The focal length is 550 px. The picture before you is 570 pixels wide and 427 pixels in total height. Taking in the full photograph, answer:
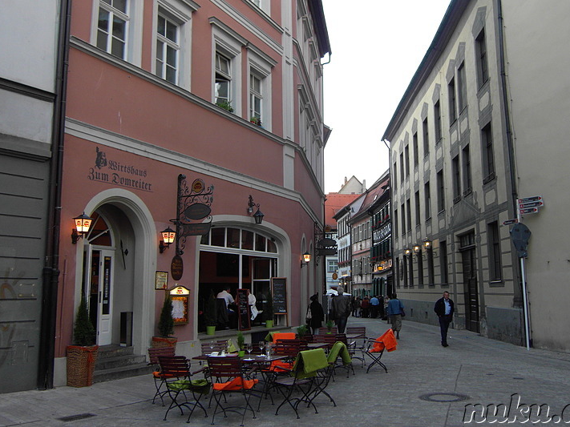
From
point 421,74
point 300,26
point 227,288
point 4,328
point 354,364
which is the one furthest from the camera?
point 421,74

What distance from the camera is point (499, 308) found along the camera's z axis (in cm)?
1793

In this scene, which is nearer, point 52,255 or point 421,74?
point 52,255

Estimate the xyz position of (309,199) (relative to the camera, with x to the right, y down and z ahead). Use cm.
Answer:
(97, -58, 2237)

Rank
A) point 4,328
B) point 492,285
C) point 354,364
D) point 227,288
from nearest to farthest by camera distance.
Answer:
point 4,328
point 354,364
point 227,288
point 492,285

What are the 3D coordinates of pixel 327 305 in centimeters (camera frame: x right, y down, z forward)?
(173, 375, 2245)

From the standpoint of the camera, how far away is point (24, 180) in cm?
942

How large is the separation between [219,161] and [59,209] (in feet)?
17.7

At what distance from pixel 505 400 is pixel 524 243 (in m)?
8.16

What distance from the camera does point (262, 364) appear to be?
350 inches

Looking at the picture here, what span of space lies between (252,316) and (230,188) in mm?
3887

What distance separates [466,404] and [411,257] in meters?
25.5

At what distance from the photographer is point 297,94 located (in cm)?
1992

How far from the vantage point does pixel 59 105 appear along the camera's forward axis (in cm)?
1005

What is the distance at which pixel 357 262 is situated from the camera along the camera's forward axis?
2264 inches

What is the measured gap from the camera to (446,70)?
80.8ft

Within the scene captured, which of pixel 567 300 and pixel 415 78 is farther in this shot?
pixel 415 78

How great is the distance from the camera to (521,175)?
1615cm

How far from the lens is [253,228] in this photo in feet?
53.1

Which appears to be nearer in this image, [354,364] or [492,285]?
[354,364]

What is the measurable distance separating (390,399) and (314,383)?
1190mm

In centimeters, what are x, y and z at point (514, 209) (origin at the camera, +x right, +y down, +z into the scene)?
(679, -12, 1635)

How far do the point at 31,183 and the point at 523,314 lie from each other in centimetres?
1343
